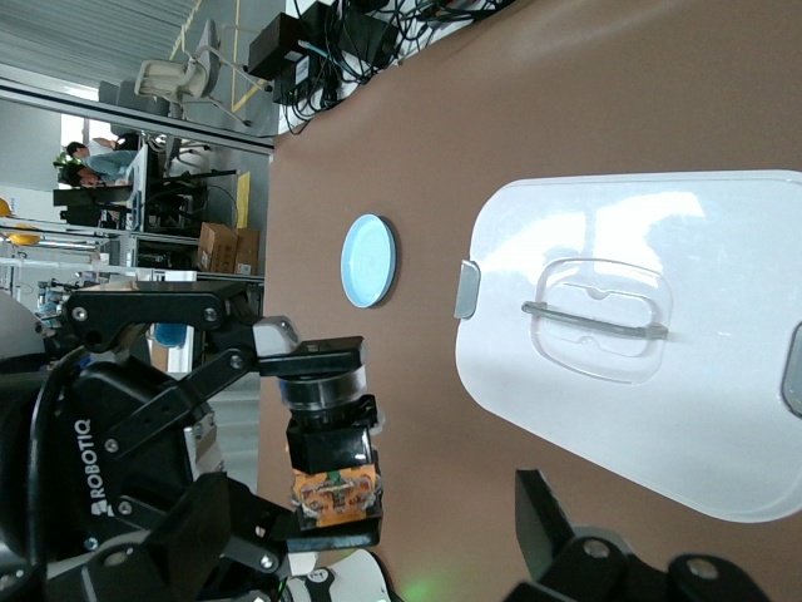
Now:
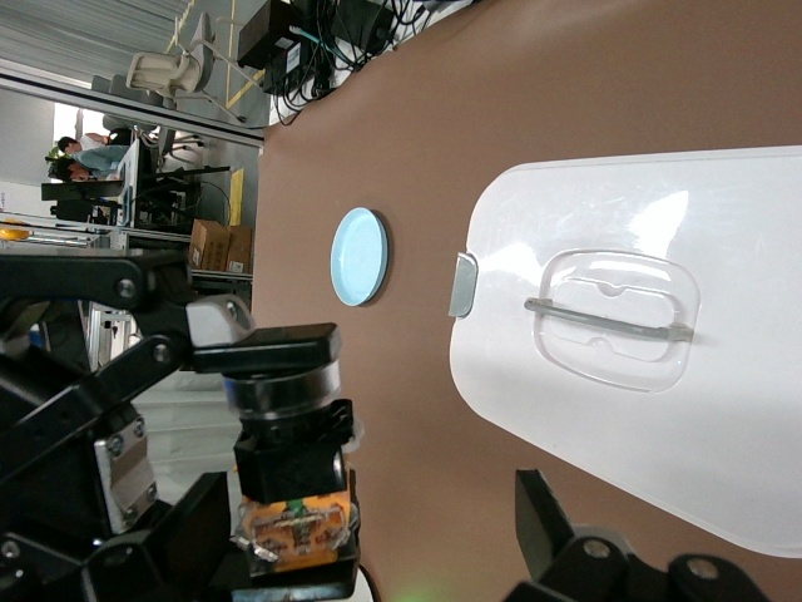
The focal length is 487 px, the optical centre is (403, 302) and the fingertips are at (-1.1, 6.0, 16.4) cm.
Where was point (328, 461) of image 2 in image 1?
[359, 441]
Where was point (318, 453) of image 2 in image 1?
[351, 435]
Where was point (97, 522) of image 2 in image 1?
[185, 488]
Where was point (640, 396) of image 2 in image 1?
[623, 388]
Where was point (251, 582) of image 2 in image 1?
[300, 534]
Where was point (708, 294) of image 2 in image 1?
[680, 297]
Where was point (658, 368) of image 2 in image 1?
[638, 362]
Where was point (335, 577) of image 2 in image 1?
[365, 529]
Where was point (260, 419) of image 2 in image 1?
[306, 410]
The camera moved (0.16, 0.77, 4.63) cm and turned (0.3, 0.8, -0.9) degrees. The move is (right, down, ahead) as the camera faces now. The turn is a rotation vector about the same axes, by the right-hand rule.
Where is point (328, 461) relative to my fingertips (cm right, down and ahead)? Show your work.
Match in image 1: (359, 441)
Lens distortion: small
Corrected for the turn = (359, 441) rotated by (-0.3, -0.8, 0.9) degrees = (350, 443)
Parallax in x = 350 - 328 = 22 px
Pixels from centre = 350 - 403 = -53 px
Depth = (focal length · move right - pixels from centre · move ahead) / parallax = (487 · 0.16 - (-53) · 4.63) / 22 = (77.92 - (-245.39)) / 22 = 323.31 / 22 = 14.7 cm
Right of the camera = (x - centre x) · depth / focal length = (328 - 403) · 14.7 / 487 = -2.3 cm
Down from the camera = (y - centre y) · depth / focal length = (461 - 302) · 14.7 / 487 = 4.8 cm
From the fingertips = (right, down, depth) - fingertips = (-2.3, 4.8, 14.7) - (-1.1, 6.0, 16.4) = (-1.2, -1.2, -1.7) cm
Between the fingers? maybe
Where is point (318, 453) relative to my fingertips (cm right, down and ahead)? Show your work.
Match in image 1: (351, 435)
Lens distortion: small
Corrected for the turn = (351, 435) rotated by (-0.3, -0.8, 0.9) degrees = (342, 437)
Parallax in x = 342 - 318 = 24 px
Pixels from centre = 342 - 403 = -61 px
Depth = (focal length · move right - pixels from centre · move ahead) / parallax = (487 · 0.16 - (-61) · 4.63) / 24 = (77.92 - (-282.43)) / 24 = 360.35 / 24 = 15.0 cm
Right of the camera = (x - centre x) · depth / focal length = (318 - 403) · 15.0 / 487 = -2.6 cm
Down from the camera = (y - centre y) · depth / focal length = (453 - 302) · 15.0 / 487 = 4.7 cm
From the fingertips = (right, down, depth) - fingertips = (-2.6, 4.7, 15.0) - (-1.1, 6.0, 16.4) = (-1.5, -1.3, -1.4) cm
Between the fingers? maybe
